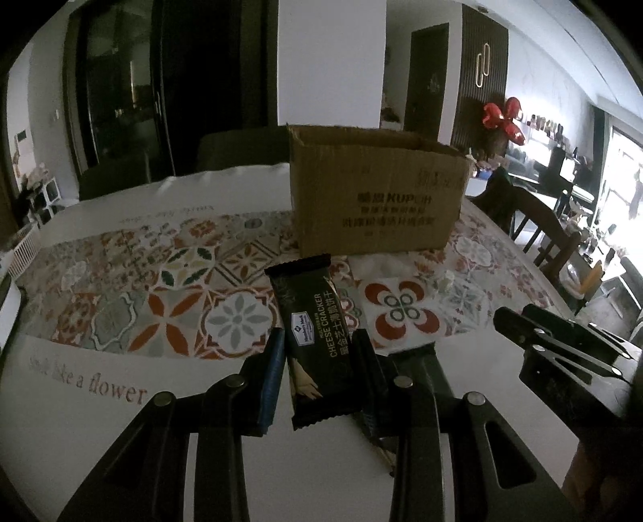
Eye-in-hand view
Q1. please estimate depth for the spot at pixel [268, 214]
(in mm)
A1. 418

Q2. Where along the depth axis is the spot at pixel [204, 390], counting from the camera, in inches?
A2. 7.3

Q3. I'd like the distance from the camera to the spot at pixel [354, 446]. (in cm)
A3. 15.7

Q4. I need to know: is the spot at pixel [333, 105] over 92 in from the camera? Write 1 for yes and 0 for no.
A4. 0

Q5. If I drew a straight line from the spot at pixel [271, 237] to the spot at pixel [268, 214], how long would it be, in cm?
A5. 7.6

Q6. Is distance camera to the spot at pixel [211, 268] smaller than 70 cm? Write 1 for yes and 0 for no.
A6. 1

